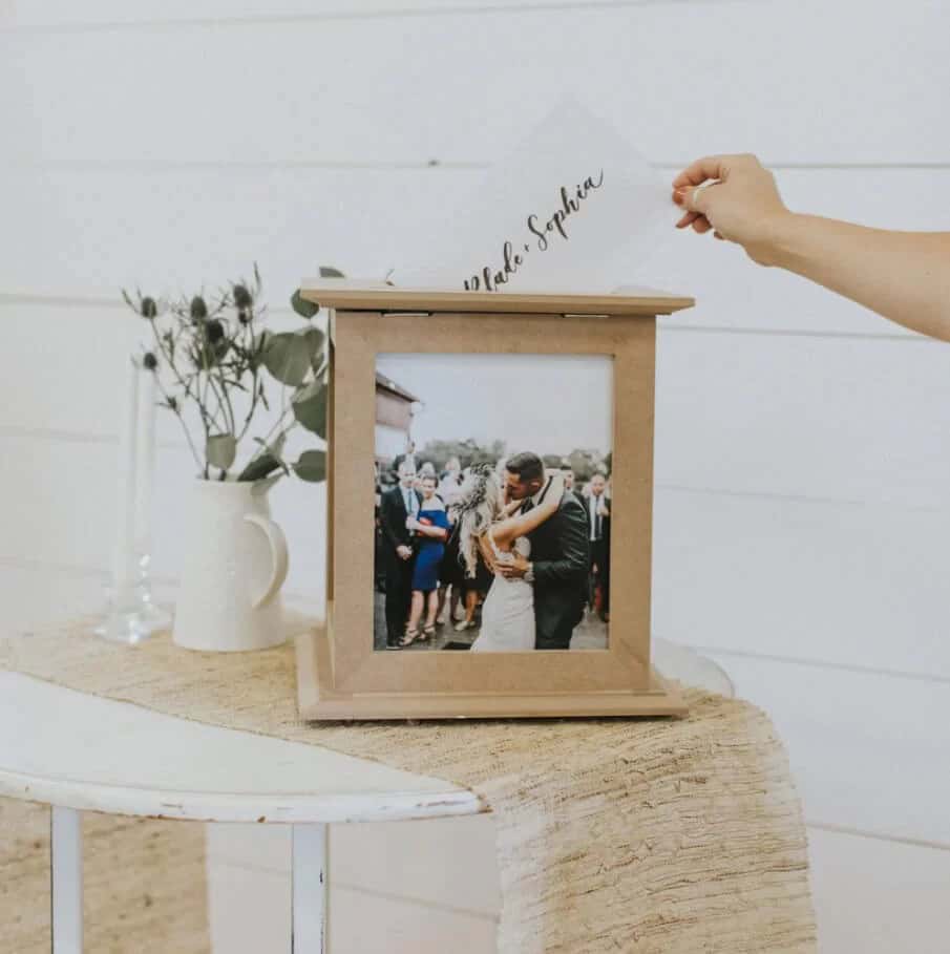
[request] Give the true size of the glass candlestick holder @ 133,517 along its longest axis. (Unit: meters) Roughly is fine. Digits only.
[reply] 0.3
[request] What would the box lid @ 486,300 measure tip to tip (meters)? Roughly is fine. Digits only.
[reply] 0.3
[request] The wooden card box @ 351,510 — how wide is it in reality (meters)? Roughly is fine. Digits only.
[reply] 0.3
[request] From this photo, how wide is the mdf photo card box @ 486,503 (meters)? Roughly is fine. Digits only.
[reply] 0.3
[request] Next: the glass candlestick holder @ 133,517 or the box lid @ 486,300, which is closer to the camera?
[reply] box lid
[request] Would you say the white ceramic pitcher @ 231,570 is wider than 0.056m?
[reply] Yep.
